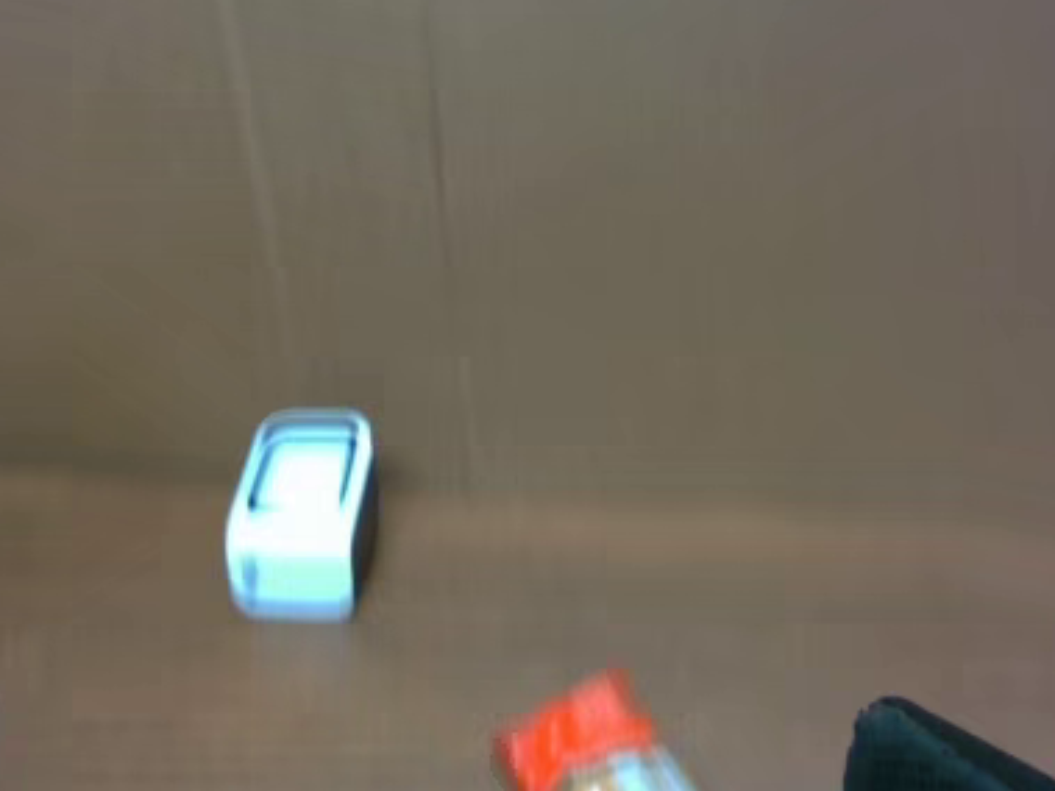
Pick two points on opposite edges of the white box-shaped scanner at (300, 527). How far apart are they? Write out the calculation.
Physical size: about 15.4 cm
Opposite edges: (300, 410), (300, 619)
Apparent size = 619 - 410 = 209 px
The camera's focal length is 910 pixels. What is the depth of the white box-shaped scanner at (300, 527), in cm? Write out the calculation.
Depth = focal length * physical size / apparent size = 910 * 15.4 / 209 = 67.1 cm
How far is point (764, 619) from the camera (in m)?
0.57
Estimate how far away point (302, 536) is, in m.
0.61
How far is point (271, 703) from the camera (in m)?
0.56
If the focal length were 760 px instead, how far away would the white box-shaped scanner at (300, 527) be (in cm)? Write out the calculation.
Depth = focal length * physical size / apparent size = 760 * 15.4 / 209 = 56.0 cm
